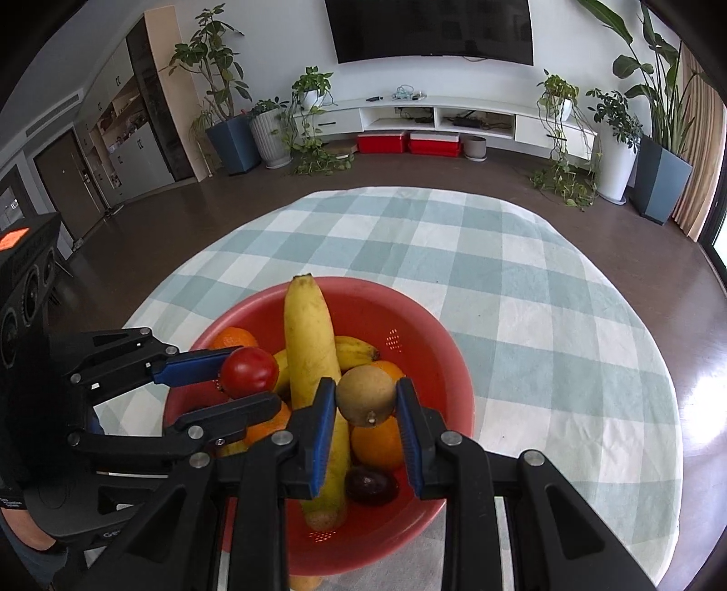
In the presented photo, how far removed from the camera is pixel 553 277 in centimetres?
24.0

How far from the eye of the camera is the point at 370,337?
20.2cm

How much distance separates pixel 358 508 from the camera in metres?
0.124

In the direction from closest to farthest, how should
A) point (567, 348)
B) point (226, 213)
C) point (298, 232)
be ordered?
point (567, 348)
point (298, 232)
point (226, 213)

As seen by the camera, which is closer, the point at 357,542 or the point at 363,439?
the point at 357,542

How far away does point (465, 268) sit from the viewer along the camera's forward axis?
0.267 metres

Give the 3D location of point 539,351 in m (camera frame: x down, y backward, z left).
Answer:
(0.029, -0.194, -0.142)

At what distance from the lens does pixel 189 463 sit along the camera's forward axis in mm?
61

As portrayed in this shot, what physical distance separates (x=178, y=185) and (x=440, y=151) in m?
2.809

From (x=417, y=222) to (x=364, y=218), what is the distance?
7.1 cm

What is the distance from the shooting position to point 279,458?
0.227 ft

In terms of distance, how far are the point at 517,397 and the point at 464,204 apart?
0.276 m

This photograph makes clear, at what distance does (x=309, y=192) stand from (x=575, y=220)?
1.509 meters

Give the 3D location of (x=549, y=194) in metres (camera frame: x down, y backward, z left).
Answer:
(-0.695, -1.227, -1.056)

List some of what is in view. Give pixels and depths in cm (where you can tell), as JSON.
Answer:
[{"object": "round tan-brown fruit", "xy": [365, 397], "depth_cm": 10.4}, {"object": "long yellow banana", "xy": [314, 363], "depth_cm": 16.4}, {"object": "black television", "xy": [430, 30]}]

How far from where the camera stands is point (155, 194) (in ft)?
8.663

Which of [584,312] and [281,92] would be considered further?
[281,92]

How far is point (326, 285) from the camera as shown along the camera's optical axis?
200mm
